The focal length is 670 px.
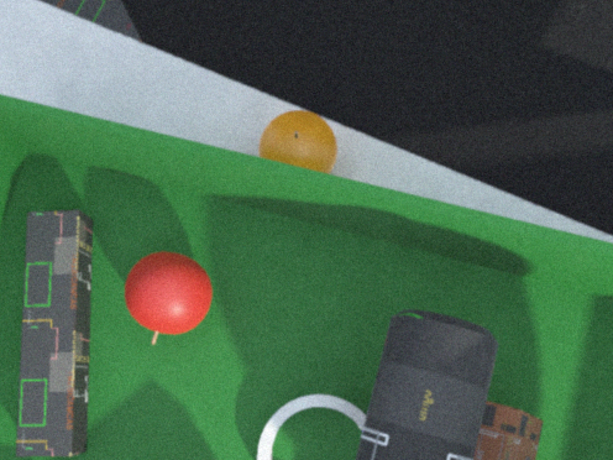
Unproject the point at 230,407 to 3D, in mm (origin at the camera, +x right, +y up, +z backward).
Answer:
(-61, -142, -532)

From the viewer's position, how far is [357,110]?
3.980 ft

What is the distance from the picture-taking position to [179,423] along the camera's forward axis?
530 mm

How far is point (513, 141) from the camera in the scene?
3.515 feet

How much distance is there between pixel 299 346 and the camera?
54.3 cm

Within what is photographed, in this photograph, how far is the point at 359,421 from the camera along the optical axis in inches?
19.91

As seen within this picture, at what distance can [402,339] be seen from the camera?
42.1cm

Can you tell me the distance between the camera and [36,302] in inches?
20.37

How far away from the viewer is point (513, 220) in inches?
17.47

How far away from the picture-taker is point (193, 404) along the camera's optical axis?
1.749 feet
